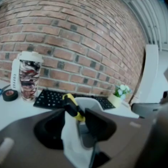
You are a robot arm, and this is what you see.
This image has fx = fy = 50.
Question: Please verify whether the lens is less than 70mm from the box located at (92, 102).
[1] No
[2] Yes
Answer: 1

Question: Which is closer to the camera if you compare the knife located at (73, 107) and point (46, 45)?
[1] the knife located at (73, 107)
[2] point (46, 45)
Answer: 1

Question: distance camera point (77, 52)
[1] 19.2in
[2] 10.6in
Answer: 2

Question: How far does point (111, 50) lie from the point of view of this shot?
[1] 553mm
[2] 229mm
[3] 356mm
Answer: 3

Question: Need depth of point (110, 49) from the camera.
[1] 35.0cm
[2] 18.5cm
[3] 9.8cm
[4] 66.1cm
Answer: 1

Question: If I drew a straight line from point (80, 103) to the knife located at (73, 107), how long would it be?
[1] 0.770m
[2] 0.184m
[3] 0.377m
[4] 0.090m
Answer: 4

